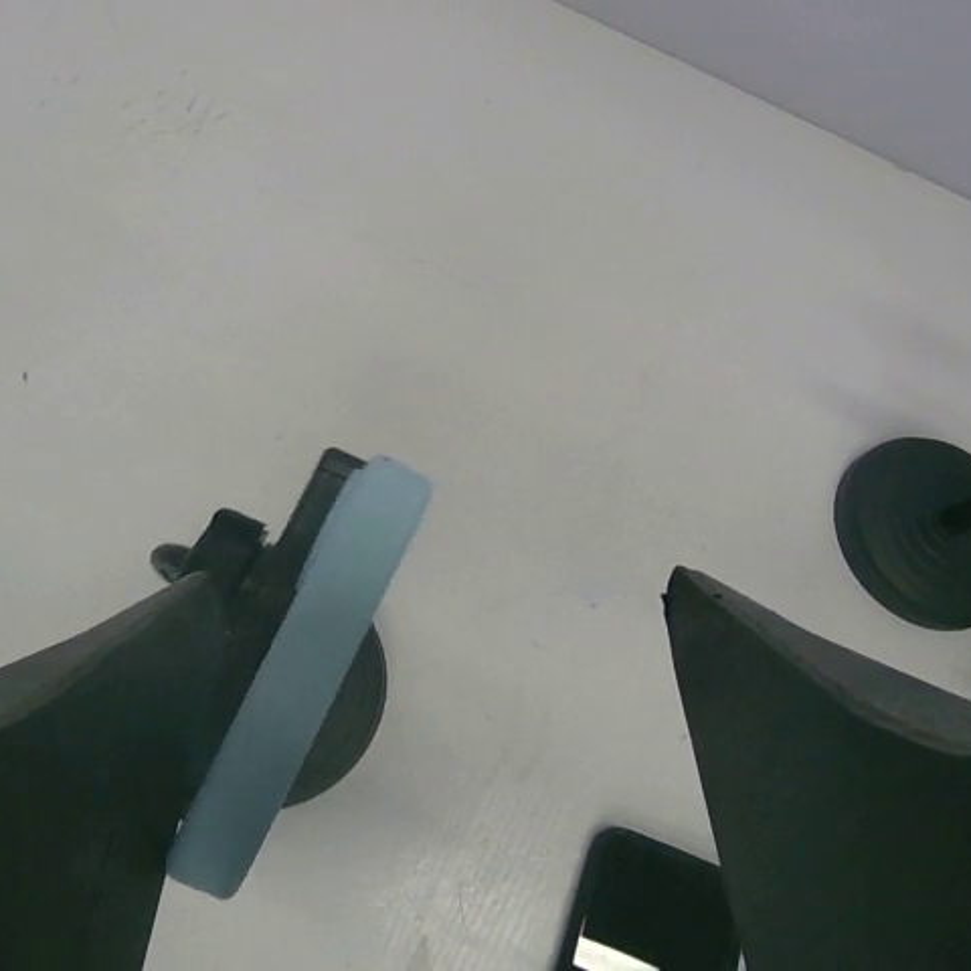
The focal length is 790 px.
**Is the black phone at <648, 911> found on the right side of the jaws from the camera's view? True or false?**
True

**Work out how far the black phone at <648, 911> is from the camera's viewpoint. Report lengths in inches. Answer in a sentence.**
I'd estimate 13.9 inches.

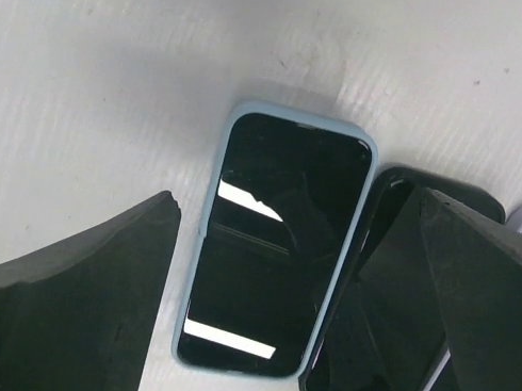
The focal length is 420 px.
**Work out how far the phone at <293, 172> is from the camera's viewpoint. Report lengths in inches. Answer in a sentence.**
I'd estimate 8.0 inches.

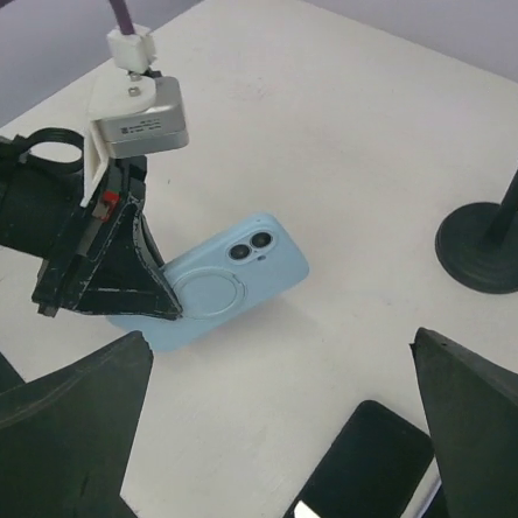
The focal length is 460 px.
**Work out how far the phone at <252, 261> is from the camera's viewpoint. Report lengths in inches. Answer in a sentence.**
I'd estimate 13.1 inches.

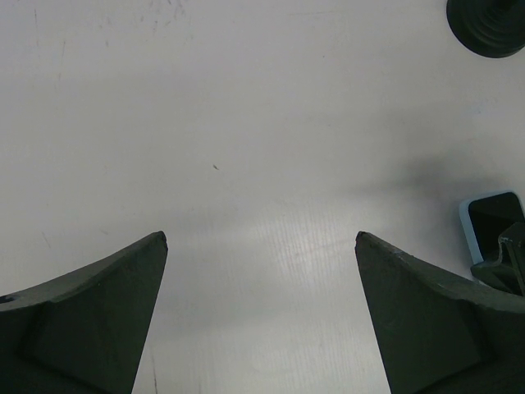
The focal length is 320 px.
**Work out how far the phone at <487, 215> is from the camera's viewpoint. Report lengths in inches. Answer in a sentence.**
I'd estimate 13.7 inches.

